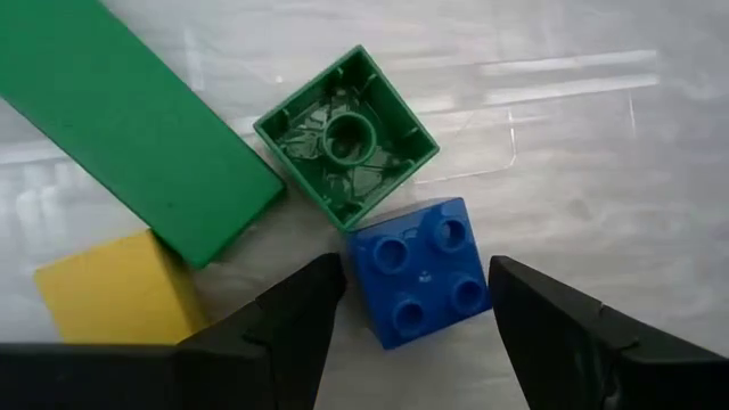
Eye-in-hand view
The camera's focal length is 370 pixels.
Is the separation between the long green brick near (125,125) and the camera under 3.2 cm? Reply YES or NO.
NO

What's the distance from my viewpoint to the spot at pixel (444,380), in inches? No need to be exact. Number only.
5

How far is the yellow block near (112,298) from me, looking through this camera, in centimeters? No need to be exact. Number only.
8

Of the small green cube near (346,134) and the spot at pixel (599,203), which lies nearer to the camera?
small green cube near (346,134)

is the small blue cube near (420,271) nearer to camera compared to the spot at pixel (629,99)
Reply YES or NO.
YES

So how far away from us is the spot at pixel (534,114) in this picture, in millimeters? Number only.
124

